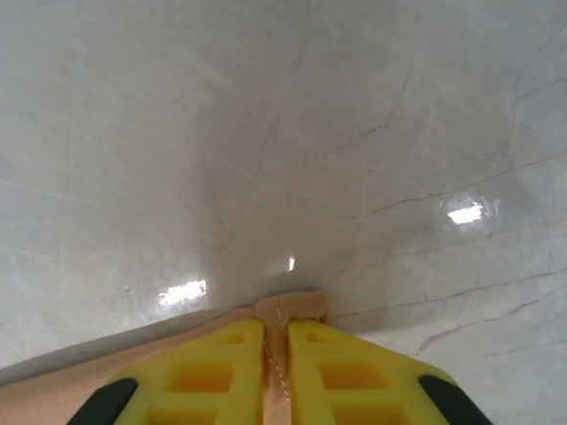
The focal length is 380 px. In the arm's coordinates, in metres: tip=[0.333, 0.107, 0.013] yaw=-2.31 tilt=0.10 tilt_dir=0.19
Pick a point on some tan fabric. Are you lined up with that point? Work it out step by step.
Tan fabric: at (49, 398)
Where the gripper would land: (277, 328)
Gap right in the image ≈ -0.066 m
Gap up in the image ≈ -0.027 m
Image right, in the arm's axes = (cos(yaw), sin(yaw)) = (cos(-2.31), sin(-2.31)) = (-0.674, -0.739)
Image up, in the arm's axes = (-sin(yaw), cos(yaw)) = (0.739, -0.674)
Move = gap right * image right + gap up * image up = -0.066 * (-0.674, -0.739) + (-0.027) * (0.739, -0.674) = (0.025, 0.067) m
Goal = tip + move = (0.333, 0.107) + (0.025, 0.067) = (0.358, 0.174) m
Length of the move = sqrt(0.025^2 + 0.067^2) = 0.072 m
Lined up (within 0.02 m)? 0.072 >= 0.02, so no
